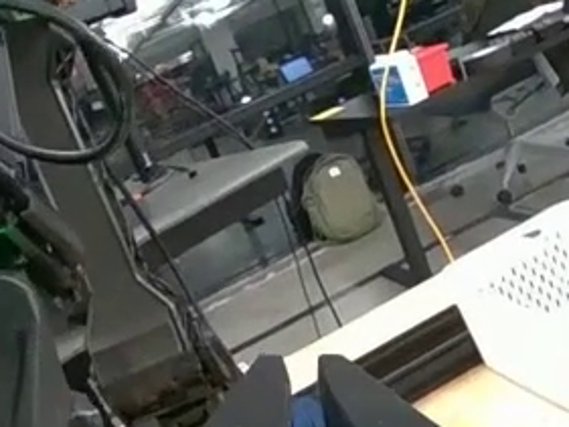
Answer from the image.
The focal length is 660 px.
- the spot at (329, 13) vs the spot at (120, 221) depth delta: 3.03 metres
